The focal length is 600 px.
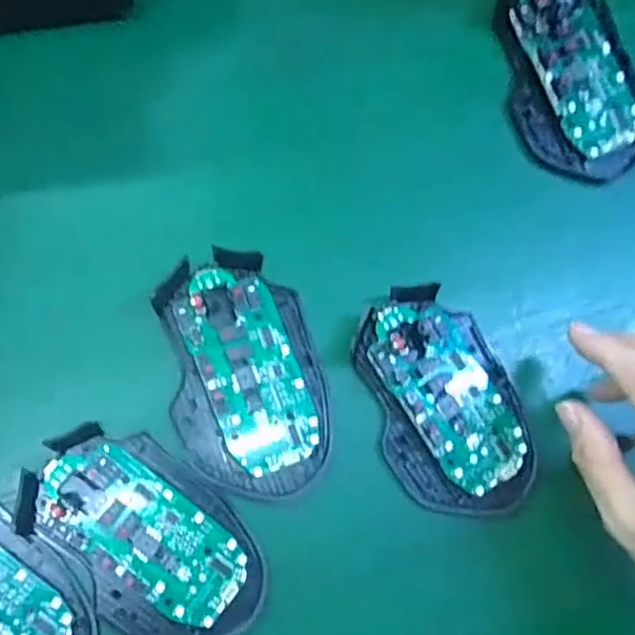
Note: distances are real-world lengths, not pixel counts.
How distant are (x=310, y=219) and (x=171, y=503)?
0.206 metres

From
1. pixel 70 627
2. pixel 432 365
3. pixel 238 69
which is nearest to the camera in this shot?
pixel 70 627

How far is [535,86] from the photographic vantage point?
35.4 cm

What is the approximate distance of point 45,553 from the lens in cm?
23.9

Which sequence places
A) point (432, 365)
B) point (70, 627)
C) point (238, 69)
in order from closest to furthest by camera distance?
point (70, 627) → point (432, 365) → point (238, 69)

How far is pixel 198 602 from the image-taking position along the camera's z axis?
0.244m

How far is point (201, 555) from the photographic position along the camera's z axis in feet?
0.820

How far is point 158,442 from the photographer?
0.264 metres

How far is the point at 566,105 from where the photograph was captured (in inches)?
13.83

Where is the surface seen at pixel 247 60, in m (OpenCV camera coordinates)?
(-0.042, -0.138, 0.362)

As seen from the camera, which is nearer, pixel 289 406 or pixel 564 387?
pixel 289 406

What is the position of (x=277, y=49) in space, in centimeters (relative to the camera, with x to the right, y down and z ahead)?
(-2.5, -14.3, 36.4)

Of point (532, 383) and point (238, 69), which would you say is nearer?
point (532, 383)

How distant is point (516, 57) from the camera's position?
35.8 centimetres

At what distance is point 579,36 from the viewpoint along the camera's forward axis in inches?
14.24

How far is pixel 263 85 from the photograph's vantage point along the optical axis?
1.209 ft

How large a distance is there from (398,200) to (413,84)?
61mm

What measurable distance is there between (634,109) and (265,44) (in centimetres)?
19.8

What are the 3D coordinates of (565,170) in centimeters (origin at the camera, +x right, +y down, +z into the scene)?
(12.7, -7.2, 35.3)

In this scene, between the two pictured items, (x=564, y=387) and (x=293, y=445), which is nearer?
(x=293, y=445)

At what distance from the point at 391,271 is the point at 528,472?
0.486 feet

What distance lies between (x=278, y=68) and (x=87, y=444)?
236 mm

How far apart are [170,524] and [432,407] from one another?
0.444 ft
